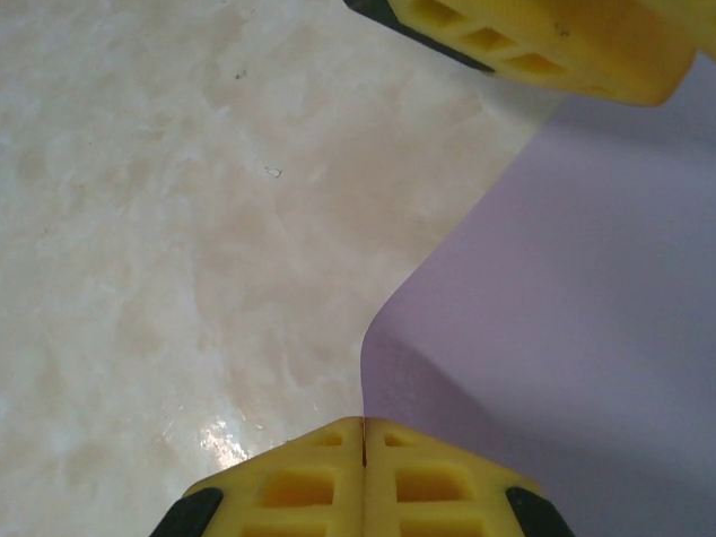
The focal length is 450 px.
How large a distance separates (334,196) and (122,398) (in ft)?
0.322

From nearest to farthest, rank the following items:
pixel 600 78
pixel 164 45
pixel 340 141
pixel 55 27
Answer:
pixel 600 78
pixel 340 141
pixel 164 45
pixel 55 27

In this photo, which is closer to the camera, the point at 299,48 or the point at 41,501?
the point at 41,501

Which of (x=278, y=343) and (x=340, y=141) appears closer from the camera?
(x=278, y=343)

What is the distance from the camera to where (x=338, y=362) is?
13.1cm

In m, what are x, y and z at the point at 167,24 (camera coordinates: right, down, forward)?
(-0.096, -0.123, 0.223)

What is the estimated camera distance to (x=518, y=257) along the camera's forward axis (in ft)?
0.417

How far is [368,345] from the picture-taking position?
5.11 inches

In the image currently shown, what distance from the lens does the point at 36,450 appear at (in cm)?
14.8

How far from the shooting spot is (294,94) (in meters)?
0.178

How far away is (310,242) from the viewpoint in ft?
0.490

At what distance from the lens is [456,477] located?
6.9 centimetres

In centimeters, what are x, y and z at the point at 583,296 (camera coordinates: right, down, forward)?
(6.0, 0.8, 11.8)

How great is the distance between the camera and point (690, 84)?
133 millimetres

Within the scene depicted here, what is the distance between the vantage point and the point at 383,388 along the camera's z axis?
0.405ft

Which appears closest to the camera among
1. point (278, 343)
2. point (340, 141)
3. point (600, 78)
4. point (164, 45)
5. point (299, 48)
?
point (600, 78)

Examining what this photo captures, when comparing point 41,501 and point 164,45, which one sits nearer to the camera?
point 41,501

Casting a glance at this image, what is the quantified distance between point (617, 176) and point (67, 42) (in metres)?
0.279

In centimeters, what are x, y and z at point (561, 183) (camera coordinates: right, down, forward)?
(6.1, -2.5, 13.2)

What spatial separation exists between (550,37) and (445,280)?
69 mm

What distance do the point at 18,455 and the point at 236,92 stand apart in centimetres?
15.7

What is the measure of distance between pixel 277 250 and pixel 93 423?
0.275 ft

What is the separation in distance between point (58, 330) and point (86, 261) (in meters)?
0.028
